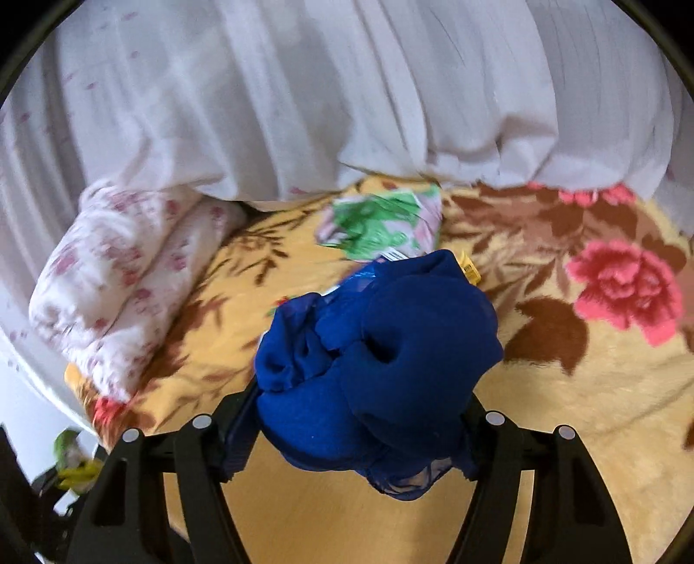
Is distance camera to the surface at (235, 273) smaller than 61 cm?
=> Yep.
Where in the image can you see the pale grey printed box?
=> No pale grey printed box in view.
